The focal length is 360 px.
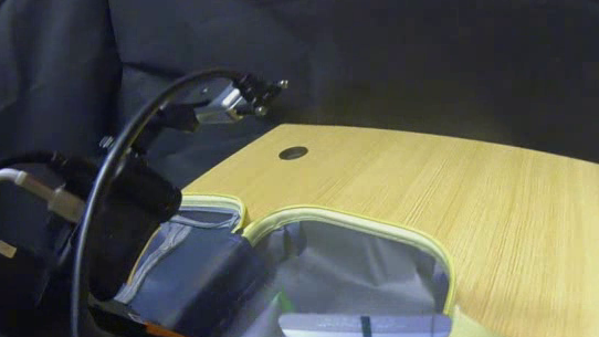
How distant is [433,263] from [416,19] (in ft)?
1.429

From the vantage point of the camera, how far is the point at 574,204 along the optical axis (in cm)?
37.5

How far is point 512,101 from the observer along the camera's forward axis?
50.6 cm

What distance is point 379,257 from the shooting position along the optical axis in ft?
1.029

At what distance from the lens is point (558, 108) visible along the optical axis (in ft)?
1.521

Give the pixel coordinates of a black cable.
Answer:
(88,214)

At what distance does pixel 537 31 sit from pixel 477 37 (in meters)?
0.091

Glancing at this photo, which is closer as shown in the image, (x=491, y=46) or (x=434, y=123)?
(x=491, y=46)

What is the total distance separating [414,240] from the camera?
0.287 m

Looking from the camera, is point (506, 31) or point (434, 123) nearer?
point (506, 31)

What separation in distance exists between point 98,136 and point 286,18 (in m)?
0.474

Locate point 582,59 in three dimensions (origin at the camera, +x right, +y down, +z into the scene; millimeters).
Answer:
(373, -223, 392)

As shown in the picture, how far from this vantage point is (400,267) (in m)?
0.300

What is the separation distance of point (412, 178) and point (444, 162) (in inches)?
2.70

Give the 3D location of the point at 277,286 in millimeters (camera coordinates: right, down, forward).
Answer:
(-23, 129, 342)

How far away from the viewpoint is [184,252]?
35.1 cm

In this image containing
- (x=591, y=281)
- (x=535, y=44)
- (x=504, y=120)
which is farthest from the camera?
(x=504, y=120)

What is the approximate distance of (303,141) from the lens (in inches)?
27.46
